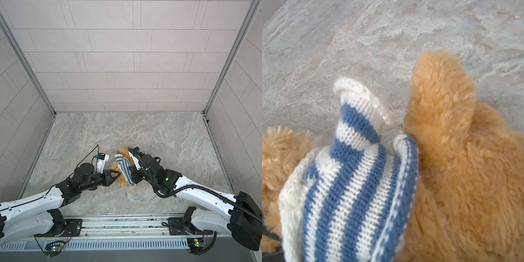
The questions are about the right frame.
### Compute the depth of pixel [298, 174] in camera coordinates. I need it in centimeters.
about 10 cm

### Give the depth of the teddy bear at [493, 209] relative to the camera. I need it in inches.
about 4 in

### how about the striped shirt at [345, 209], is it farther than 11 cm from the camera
nope

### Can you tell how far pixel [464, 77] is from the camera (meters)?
about 0.13 m

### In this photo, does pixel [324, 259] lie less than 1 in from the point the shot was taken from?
nope

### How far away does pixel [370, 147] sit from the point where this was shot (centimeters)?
about 10 cm

